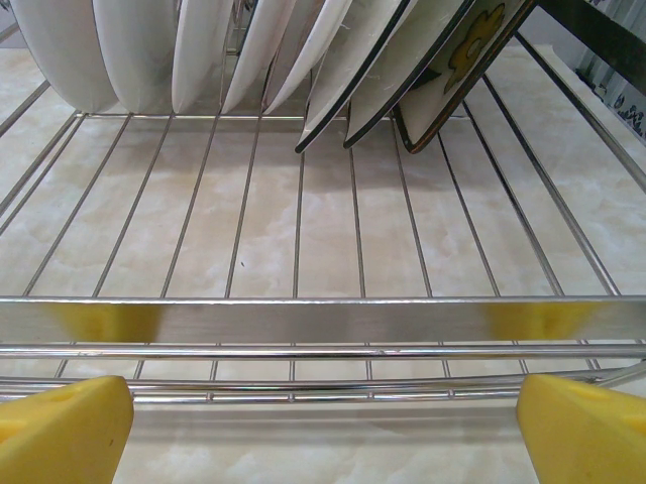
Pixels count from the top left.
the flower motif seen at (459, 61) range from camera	204 millimeters
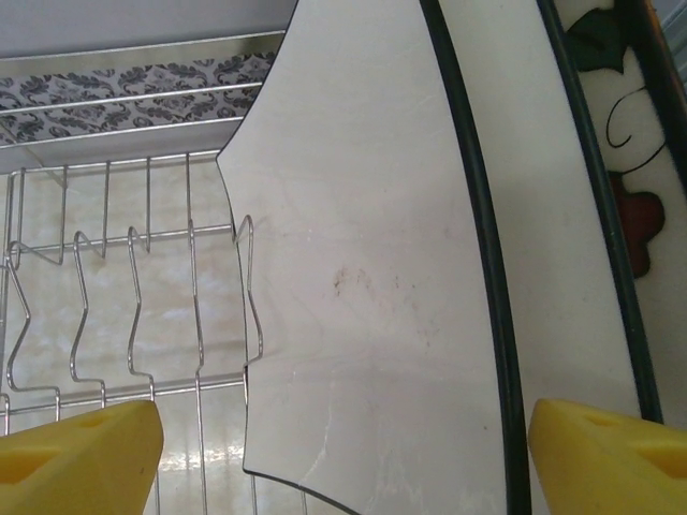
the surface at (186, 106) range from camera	290 millimeters
